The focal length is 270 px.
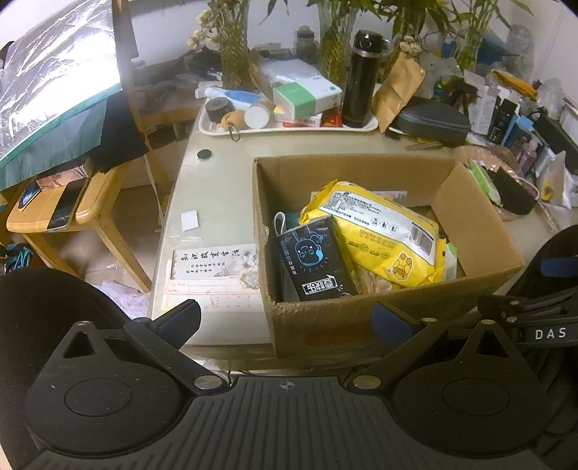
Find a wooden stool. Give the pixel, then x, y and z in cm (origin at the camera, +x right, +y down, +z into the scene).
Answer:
[95,203], at (-42.5, -8.3, 48.4)

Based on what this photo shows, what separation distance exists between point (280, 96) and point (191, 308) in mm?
538

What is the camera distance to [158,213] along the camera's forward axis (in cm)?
101.0

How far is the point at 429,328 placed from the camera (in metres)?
0.09

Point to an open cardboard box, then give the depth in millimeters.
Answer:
(476, 216), 263 millimeters

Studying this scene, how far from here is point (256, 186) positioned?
248 millimetres

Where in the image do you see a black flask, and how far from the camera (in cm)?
(361,79), 49.3 cm

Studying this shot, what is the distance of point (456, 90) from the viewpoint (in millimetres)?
582

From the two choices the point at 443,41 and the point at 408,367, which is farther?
the point at 443,41

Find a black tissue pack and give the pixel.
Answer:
(314, 260)

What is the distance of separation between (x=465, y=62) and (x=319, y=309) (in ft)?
2.97

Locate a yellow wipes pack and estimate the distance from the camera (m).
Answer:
(379,231), 0.219 m

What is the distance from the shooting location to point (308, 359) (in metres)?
0.28

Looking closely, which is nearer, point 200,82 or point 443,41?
point 200,82

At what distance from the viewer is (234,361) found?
318mm

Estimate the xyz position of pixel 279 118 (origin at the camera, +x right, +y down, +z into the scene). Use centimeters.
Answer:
(-1.7, -28.4, 58.1)

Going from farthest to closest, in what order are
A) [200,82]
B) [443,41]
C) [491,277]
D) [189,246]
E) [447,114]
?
[443,41], [200,82], [447,114], [189,246], [491,277]

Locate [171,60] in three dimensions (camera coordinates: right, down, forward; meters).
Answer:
(-0.513, -0.796, 0.913)

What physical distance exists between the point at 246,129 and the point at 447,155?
49.2 cm

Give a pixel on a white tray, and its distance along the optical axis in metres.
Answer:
[289, 128], 0.555 metres

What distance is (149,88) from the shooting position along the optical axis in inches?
32.21

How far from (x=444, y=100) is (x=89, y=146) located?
0.95 m

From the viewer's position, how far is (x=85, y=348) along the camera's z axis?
0.07m
